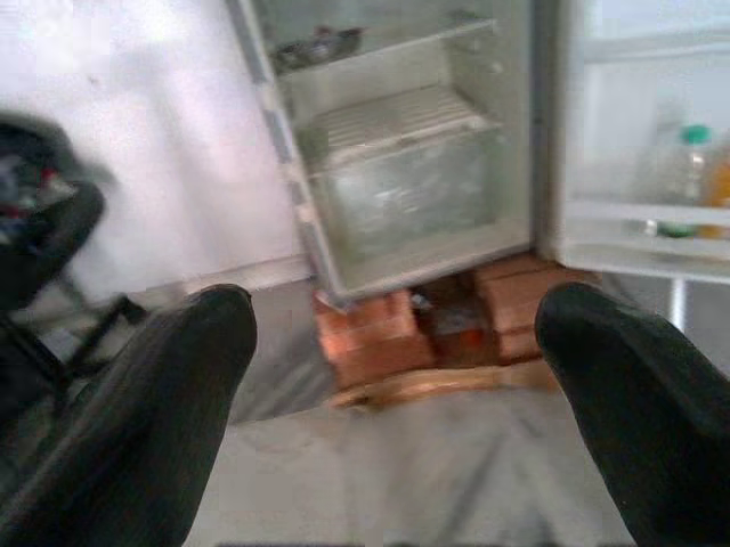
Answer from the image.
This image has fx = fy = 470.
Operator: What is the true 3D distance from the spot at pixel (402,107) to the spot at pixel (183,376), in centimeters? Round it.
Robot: It's about 94 cm.
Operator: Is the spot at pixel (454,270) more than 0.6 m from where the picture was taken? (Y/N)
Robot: Y
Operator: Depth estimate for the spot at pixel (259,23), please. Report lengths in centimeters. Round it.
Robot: Roughly 63 cm from the viewpoint.
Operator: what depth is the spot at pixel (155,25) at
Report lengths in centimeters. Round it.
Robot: Around 97 cm.
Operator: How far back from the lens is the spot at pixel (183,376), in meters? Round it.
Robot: The camera is 0.07 m from the spot at pixel (183,376).
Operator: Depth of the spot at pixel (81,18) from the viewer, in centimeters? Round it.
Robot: Roughly 95 cm from the viewpoint.
